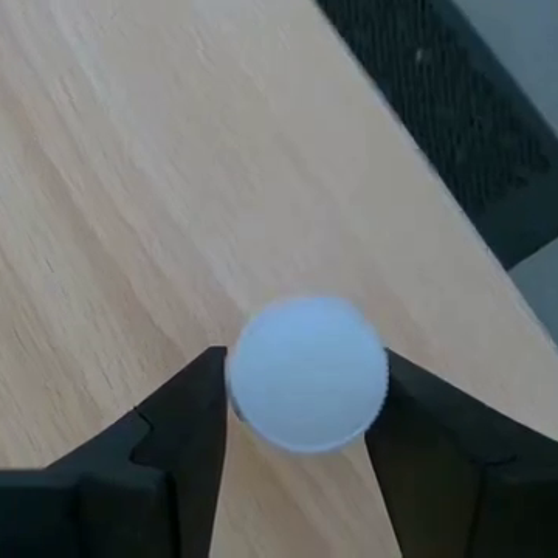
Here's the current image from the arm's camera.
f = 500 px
Prompt: Is the white cap's width under 10 mm?
a: Yes
b: No
Response: b

Prompt: Depth to the white cap, please.
a: 49 mm
b: 81 mm
Response: b

